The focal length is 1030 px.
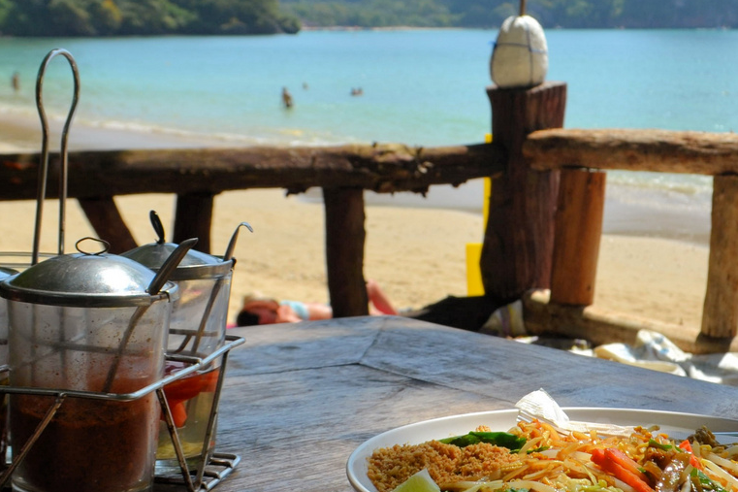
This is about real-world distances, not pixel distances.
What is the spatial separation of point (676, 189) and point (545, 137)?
11363 mm

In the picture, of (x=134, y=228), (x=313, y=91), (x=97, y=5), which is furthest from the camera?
(x=97, y=5)

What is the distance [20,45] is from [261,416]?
234 ft

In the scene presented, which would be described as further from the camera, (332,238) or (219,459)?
(332,238)

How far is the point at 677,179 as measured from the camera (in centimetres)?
1541

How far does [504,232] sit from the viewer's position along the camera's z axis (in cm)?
437

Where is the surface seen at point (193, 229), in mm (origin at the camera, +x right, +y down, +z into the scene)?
(-627, -62, 3816)

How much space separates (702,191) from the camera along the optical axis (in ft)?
48.0

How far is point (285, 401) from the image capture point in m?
1.35

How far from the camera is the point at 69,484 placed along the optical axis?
0.88 meters

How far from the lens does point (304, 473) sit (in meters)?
1.07

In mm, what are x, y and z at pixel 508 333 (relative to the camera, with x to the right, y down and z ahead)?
(594, 368, 4350)

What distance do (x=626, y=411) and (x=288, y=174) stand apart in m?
2.89

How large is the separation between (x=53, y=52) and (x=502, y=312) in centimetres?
358

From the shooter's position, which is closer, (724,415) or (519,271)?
(724,415)

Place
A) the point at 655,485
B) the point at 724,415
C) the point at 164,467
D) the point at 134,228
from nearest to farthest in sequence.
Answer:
the point at 655,485
the point at 164,467
the point at 724,415
the point at 134,228

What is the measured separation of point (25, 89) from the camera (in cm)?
3564

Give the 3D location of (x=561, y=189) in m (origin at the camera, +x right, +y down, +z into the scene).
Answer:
(0.80, -0.23, 4.20)

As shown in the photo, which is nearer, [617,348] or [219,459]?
[219,459]

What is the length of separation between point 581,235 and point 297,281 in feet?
14.8

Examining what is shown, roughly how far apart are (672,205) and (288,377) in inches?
515

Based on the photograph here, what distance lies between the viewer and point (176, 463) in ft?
3.38

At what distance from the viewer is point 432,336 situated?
171 cm
